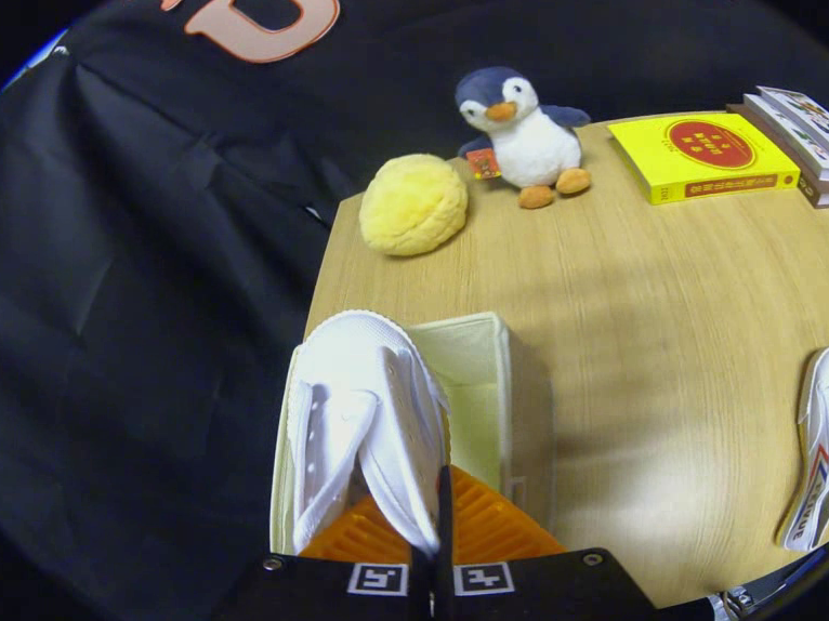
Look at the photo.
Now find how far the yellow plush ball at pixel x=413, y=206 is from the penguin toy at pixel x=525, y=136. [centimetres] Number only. 18
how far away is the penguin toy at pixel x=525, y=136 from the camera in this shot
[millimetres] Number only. 381
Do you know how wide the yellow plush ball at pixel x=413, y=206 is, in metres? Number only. 0.15
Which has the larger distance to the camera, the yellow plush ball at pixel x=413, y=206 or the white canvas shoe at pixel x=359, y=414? yellow plush ball
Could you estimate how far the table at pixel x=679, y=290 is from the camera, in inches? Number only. 13
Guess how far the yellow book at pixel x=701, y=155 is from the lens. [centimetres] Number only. 32
